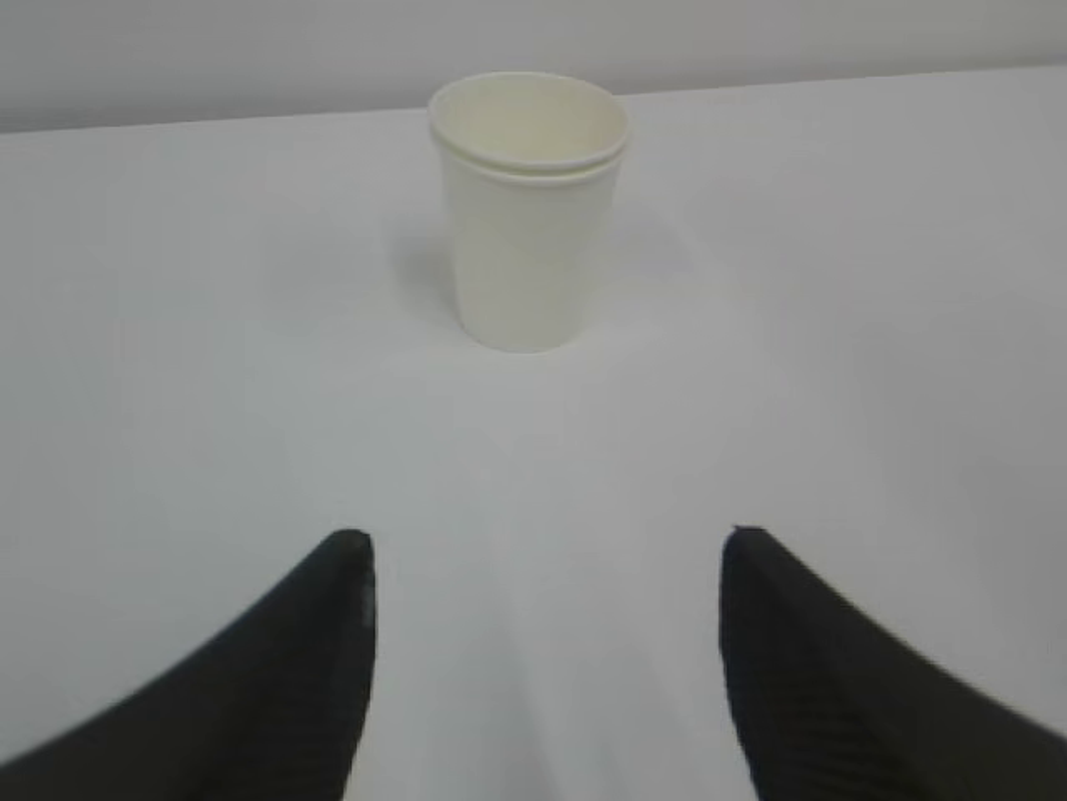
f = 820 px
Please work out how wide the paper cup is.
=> 5.7 centimetres
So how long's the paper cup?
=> 10.6 centimetres
